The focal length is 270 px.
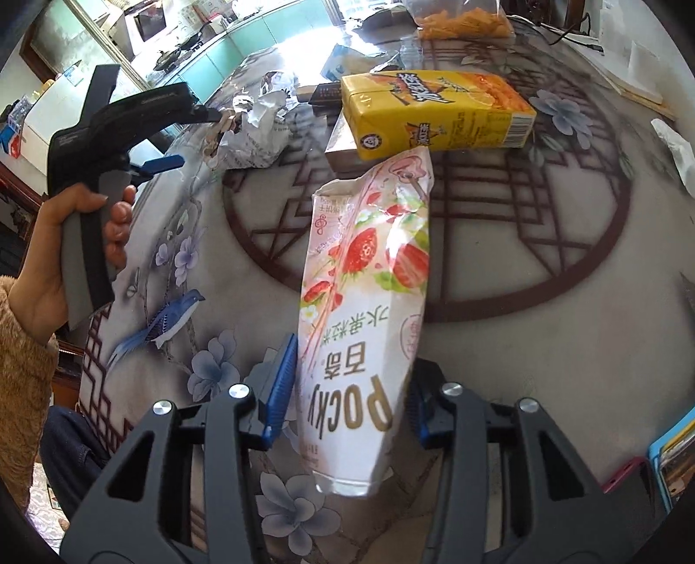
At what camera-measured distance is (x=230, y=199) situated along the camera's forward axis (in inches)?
9.27

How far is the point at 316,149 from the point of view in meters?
0.223

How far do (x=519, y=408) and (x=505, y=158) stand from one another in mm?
174

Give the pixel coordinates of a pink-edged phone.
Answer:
(626, 473)

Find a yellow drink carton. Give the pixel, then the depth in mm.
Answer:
(435, 109), 126 mm

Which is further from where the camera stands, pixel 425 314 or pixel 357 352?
pixel 425 314

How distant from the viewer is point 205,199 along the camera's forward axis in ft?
0.832

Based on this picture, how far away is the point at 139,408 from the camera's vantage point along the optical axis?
0.178 meters

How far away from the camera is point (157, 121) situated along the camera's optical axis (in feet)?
0.465

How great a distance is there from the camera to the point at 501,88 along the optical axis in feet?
0.448

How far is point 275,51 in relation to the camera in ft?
1.486

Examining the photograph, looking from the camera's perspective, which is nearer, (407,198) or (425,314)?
(407,198)

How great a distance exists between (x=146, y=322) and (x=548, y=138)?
1.356 feet

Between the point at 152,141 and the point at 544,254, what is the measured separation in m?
2.215

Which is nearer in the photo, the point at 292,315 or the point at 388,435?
the point at 388,435

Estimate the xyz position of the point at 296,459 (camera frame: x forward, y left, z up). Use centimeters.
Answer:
(12.7, 2.9, -11.0)

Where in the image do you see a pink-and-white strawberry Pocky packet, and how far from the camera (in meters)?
(361, 304), 0.092 meters

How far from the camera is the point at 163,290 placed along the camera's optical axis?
221mm

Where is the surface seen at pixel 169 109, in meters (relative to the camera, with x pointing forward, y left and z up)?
(0.139, 0.132, 0.121)

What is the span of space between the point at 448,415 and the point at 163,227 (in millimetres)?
334
